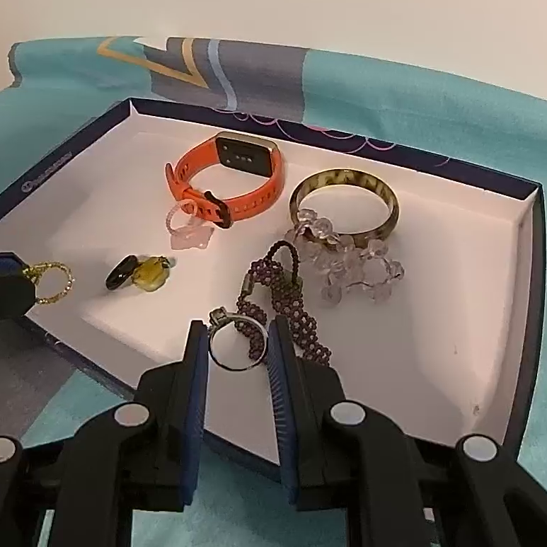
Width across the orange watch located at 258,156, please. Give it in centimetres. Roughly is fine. 6 cm
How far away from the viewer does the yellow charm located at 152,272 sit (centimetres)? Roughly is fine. 21 cm
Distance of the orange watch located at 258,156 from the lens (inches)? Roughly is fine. 10 in
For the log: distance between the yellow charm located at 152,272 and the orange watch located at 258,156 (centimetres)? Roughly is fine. 10 cm
